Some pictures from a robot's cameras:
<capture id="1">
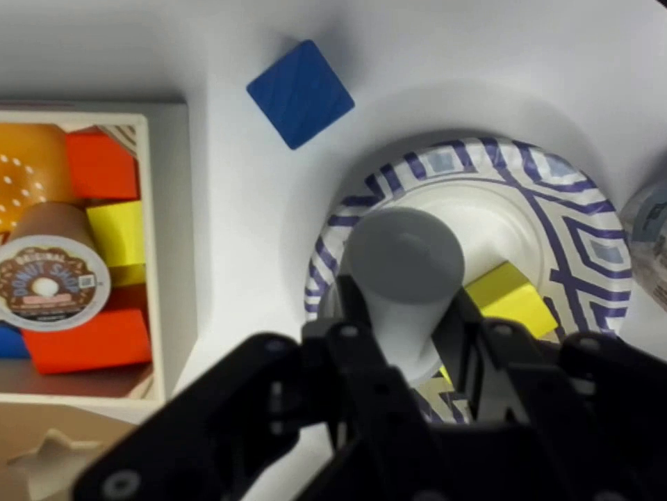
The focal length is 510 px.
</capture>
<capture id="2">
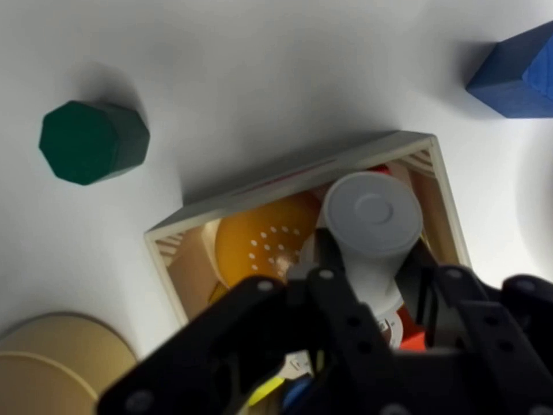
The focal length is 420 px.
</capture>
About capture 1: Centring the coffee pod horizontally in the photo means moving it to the right.
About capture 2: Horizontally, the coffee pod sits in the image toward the right.
